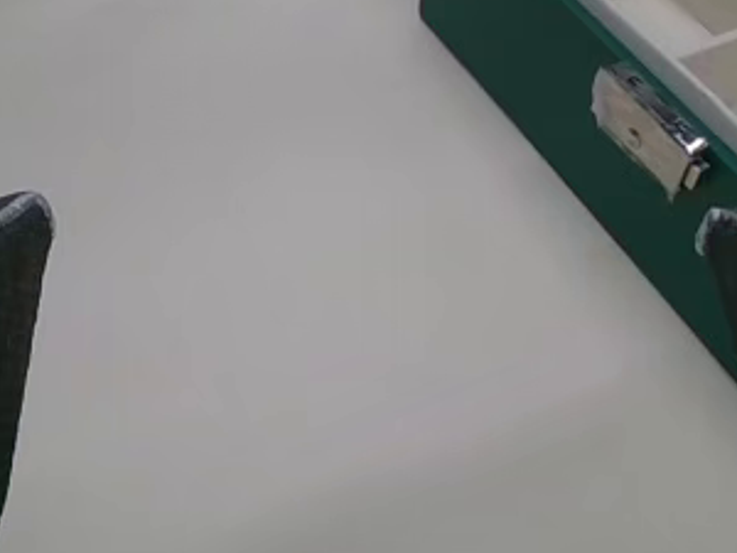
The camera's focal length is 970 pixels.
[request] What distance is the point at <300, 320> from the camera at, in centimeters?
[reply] 25.7 cm
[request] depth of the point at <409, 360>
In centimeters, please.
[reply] 25.1 cm
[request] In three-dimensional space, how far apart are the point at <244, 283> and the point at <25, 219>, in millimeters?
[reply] 170 mm
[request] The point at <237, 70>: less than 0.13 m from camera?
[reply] no
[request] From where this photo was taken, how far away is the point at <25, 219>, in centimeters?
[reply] 9.3 cm
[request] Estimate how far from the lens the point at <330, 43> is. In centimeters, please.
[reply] 32.3 cm
